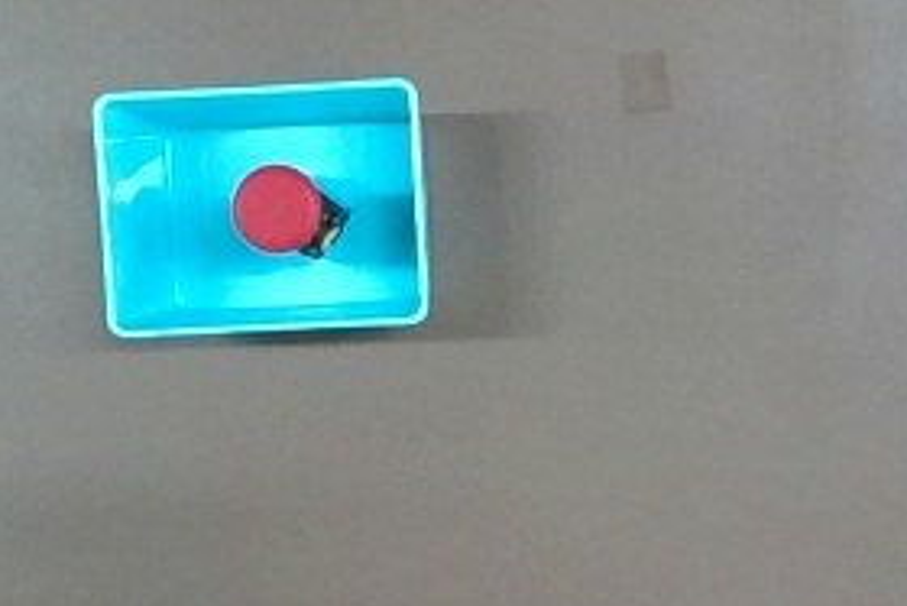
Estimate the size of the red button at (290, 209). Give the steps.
True span ≈ 3.8 cm
Edges: (234, 209), (322, 209)
Apparent span = 322 - 234 = 88 px
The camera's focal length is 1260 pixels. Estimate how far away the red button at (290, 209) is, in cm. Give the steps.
Distance from the camera = focal length × true span / apparent span = 1260 × 3.8 / 88 = 54.4 cm
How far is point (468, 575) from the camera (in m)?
0.64
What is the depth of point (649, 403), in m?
0.63
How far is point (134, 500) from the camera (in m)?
0.64
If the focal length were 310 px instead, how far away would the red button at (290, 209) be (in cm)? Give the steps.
Distance from the camera = focal length × true span / apparent span = 310 × 3.8 / 88 = 13.4 cm
